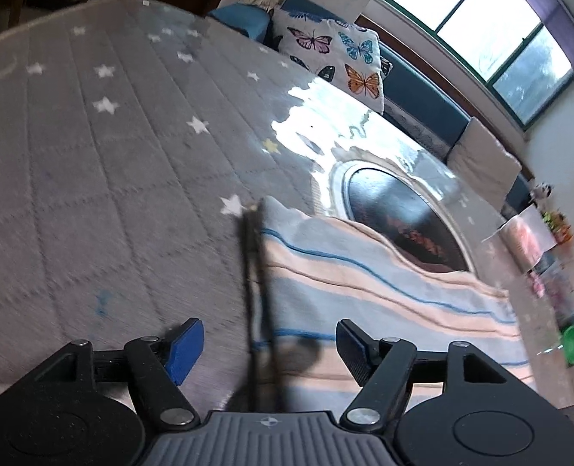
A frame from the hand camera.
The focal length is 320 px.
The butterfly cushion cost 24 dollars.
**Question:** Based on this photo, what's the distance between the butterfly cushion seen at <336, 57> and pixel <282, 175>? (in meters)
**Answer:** 1.379 m

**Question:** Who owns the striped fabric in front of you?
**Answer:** Can't tell from the photo

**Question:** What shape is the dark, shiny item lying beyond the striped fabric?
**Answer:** Rounded, like an oval

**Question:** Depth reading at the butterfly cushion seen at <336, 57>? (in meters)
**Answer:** 1.401 m

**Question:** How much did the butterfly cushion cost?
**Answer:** 24 dollars

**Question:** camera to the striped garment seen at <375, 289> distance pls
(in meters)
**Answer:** 0.251 m

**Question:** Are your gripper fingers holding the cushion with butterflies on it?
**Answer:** No, the cushion is in the background, away from your fingers.

